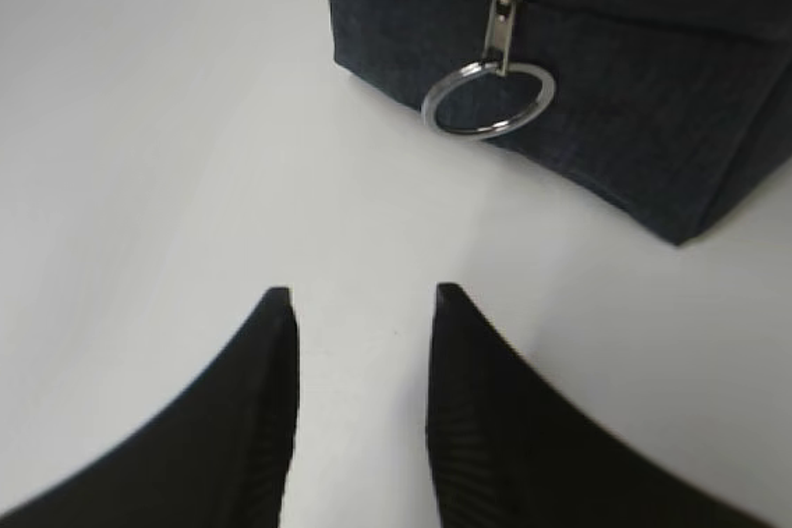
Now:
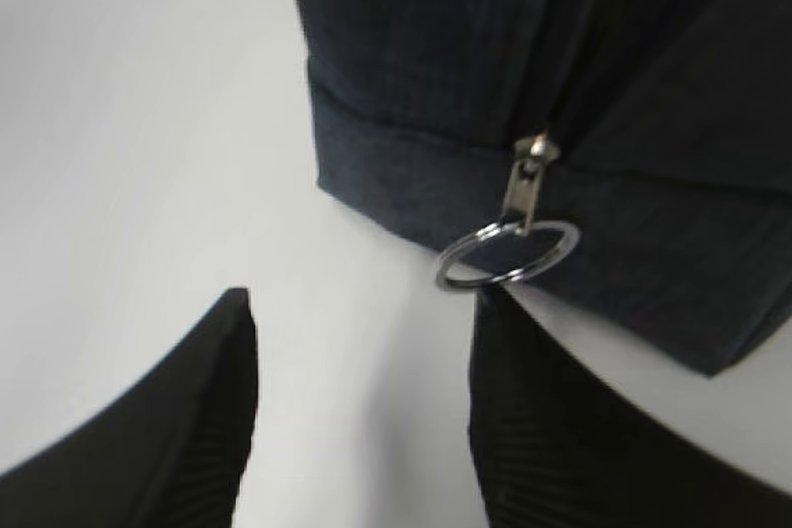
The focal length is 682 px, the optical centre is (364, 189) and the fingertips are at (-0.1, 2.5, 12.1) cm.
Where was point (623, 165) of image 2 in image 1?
[583, 0]
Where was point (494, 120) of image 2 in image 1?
out of view
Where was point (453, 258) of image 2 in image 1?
[443, 104]
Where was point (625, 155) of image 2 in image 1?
out of view
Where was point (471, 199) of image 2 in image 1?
[460, 45]
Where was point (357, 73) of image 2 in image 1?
out of view
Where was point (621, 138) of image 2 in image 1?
out of view
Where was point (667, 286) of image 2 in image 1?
[631, 141]
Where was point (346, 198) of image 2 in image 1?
[357, 65]
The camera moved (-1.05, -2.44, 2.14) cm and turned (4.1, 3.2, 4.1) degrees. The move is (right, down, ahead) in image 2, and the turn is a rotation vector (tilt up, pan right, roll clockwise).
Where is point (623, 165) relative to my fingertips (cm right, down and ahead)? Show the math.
Match in image 1: (583, 0)
Lens distortion: small
Without the rotation = (583, 0) rotated by (-4.1, -3.2, -4.1) degrees = (526, 41)
Disparity in y = 41 - 165 = -124 px
Pixels from centre = 41 - 189 = -148 px
Depth = (focal length × move down - pixels from centre × move ahead) / disparity = (682 × (-2.44) - (-148) × 2.14) / (-124) = (-1664.08 - (-316.72)) / (-124) = -1347.36 / (-124) = 10.9 cm
Right of the camera = (x - centre x) × depth / focal length = (623 - 364) × 10.9 / 682 = 4.1 cm
Down from the camera = (y - centre y) × depth / focal length = (165 - 189) × 10.9 / 682 = -0.4 cm
From the fingertips = (right, down, depth) - fingertips = (4.1, -0.4, 10.9) - (-0.1, 2.5, 12.1) = (4.2, -2.9, -1.2) cm
Between the fingers? no
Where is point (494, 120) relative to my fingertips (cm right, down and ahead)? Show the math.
Match in image 1: out of view, so can't triangulate
Estimated depth ≈ 11.0 cm
Right of the camera = (x - centre x) × depth / focal length = (494 - 364) × 11.0 / 682 = 2.1 cm
Down from the camera = (y - centre y) × depth / focal length = (120 - 189) × 11.0 / 682 = -1.1 cm
From the fingertips = (right, down, depth) - fingertips = (2.1, -1.1, 11.0) - (-0.1, 2.5, 12.1) = (2.2, -3.6, -1.1) cm
Between the fingers? no
